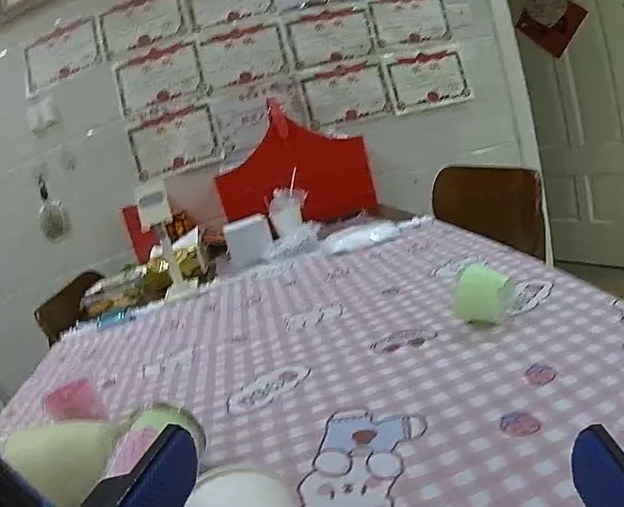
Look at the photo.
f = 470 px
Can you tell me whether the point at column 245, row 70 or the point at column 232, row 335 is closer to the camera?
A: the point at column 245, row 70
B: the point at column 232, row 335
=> B
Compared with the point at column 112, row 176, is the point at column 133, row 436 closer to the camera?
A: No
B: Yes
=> B
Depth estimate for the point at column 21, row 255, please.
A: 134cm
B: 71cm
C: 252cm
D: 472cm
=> A
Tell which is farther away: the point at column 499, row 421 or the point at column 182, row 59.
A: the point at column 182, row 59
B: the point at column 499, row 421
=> A
